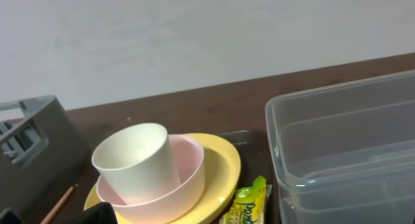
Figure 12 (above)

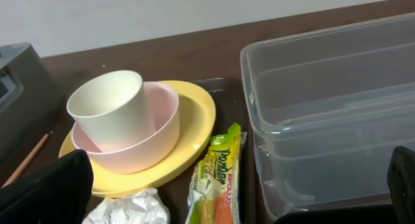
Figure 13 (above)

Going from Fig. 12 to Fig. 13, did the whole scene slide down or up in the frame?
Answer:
up
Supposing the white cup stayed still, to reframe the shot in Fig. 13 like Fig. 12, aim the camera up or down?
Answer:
up
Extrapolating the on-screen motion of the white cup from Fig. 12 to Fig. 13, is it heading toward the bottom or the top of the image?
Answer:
the top
